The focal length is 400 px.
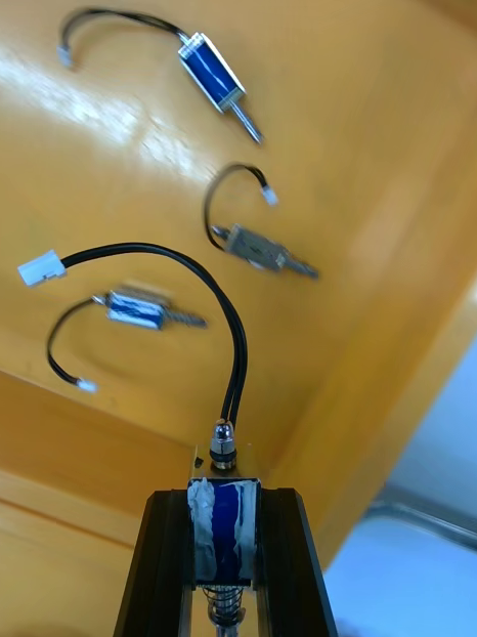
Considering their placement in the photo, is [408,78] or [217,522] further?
[408,78]

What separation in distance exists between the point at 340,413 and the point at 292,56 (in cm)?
18.3

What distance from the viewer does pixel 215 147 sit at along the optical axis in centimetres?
20.5

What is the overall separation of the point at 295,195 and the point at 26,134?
14.1 cm

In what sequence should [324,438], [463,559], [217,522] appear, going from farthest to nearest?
[463,559]
[324,438]
[217,522]

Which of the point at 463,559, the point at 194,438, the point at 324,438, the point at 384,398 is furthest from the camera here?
the point at 463,559

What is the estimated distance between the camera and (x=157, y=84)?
195 millimetres

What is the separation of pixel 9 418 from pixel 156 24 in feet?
0.684

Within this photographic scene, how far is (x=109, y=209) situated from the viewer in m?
0.209

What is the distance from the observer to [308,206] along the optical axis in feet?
0.708

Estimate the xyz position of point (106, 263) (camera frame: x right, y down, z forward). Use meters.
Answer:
(-0.072, -0.030, 0.217)

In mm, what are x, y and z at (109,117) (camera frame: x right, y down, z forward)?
(-65, -101, 197)

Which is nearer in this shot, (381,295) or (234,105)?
(234,105)

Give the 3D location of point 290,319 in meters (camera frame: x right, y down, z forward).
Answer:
(0.030, 0.000, 0.232)

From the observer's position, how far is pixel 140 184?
20.7 centimetres

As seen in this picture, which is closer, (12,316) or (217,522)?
(217,522)

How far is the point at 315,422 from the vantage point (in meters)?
0.236

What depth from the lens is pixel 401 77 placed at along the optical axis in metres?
0.201

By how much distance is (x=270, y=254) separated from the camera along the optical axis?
205 millimetres

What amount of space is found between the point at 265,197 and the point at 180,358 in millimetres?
103

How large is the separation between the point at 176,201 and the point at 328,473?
0.159m

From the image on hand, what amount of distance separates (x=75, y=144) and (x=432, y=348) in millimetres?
196

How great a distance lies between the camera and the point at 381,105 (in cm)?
20.4
